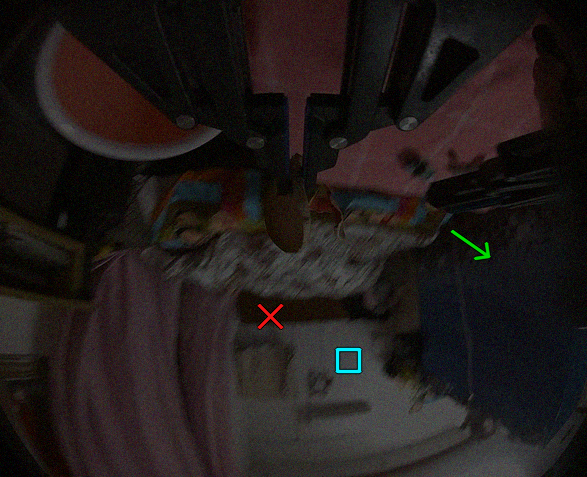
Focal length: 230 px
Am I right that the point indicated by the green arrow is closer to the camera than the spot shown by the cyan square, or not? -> yep
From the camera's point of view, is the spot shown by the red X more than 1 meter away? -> yep
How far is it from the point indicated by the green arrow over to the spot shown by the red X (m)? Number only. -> 2.32
